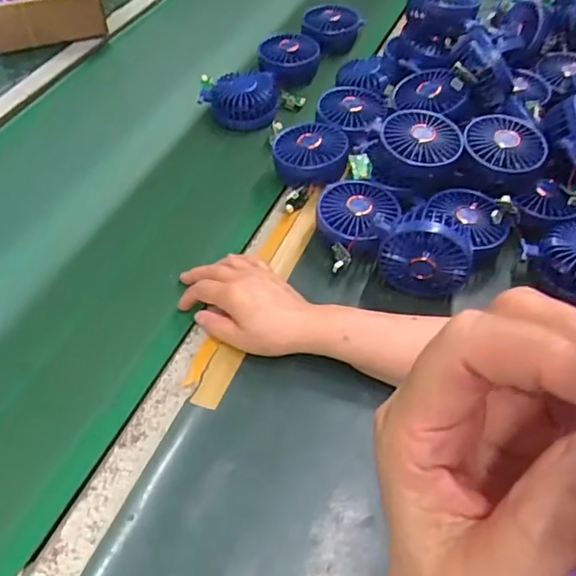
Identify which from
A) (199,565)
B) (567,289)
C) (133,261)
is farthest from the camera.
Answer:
(133,261)

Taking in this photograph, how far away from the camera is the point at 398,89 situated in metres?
0.690

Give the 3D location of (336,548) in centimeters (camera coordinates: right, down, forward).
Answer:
(3.8, 20.2, 45.1)

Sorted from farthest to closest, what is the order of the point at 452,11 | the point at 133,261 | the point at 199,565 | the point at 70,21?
1. the point at 70,21
2. the point at 452,11
3. the point at 133,261
4. the point at 199,565

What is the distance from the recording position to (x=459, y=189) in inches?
25.35

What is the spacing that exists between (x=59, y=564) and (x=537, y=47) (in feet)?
2.702

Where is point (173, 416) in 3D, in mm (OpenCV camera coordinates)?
(-100, 112, 503)

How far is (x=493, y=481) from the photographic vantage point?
0.209m

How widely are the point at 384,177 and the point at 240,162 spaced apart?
0.636 feet

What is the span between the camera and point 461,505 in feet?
0.577

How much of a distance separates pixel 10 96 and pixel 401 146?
547mm

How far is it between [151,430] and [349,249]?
0.853 ft

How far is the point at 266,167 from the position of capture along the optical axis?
0.745m

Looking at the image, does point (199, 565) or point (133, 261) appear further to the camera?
point (133, 261)

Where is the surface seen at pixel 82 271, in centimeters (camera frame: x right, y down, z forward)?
(-22.7, -1.8, 63.8)

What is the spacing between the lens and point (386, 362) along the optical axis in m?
0.517

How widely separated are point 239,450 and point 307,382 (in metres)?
0.086

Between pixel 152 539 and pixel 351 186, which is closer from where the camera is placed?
pixel 152 539

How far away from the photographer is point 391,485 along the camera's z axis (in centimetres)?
18.1

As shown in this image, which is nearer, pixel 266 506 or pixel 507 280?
pixel 266 506

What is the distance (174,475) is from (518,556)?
0.362m

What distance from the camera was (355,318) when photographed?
1.702ft

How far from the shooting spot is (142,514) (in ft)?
1.469
